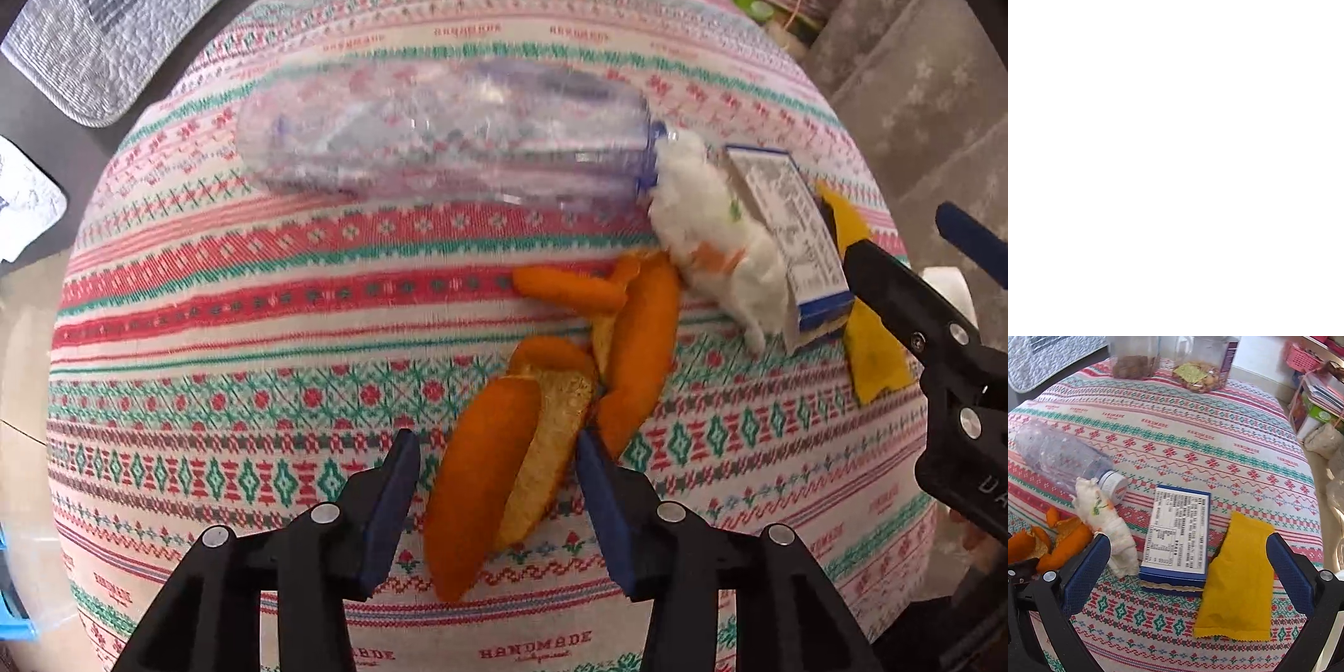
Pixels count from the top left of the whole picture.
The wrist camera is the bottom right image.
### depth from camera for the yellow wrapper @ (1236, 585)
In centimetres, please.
15.1 cm.

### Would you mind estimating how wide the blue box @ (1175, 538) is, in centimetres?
5.4 cm.

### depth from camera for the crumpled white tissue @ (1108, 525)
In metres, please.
0.136 m.

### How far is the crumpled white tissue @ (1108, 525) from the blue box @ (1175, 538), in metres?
0.059 m.

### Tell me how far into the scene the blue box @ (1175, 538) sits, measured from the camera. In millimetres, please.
163 mm.

